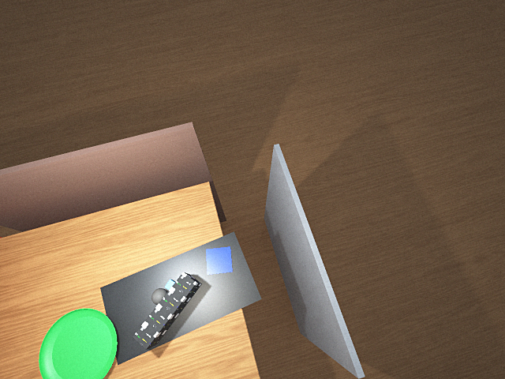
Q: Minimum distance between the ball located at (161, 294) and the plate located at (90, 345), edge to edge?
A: About 0.147 metres
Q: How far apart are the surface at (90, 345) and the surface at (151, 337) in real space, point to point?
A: About 0.261 metres
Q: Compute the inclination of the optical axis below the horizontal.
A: About 70°
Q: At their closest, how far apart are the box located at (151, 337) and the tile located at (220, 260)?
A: About 0.037 metres
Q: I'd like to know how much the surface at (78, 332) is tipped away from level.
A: About 0°
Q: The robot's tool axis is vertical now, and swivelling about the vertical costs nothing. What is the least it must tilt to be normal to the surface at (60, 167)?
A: About 90°
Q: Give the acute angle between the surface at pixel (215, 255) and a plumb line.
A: About 90°
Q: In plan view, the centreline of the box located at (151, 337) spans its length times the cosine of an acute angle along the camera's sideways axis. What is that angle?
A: About 54°
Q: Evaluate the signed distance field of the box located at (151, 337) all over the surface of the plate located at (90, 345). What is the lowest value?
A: About 0.082 metres
